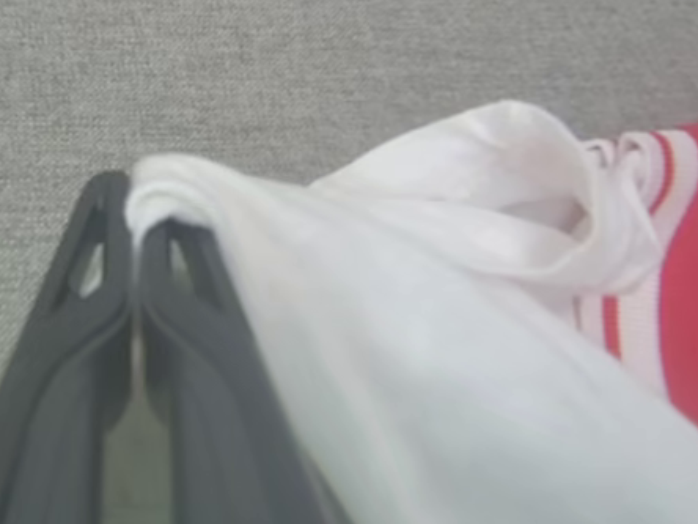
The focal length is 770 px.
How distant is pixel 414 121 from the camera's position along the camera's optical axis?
0.182 metres

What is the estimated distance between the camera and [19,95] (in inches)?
5.98

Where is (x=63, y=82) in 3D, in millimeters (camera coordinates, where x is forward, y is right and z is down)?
(156, -60, -38)

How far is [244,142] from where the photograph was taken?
166 mm

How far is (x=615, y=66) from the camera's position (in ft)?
0.690

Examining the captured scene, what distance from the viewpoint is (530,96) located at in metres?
0.197

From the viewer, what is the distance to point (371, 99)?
0.181 m

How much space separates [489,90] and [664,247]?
1.99 inches

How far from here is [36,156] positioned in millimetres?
148

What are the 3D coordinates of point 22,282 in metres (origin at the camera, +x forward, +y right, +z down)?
(0.138, -0.060, 0.005)

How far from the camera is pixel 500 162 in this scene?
16.7cm

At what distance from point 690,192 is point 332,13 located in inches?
3.59

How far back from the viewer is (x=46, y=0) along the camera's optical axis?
164 mm

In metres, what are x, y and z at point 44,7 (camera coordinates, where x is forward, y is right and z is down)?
(0.163, -0.068, -0.058)
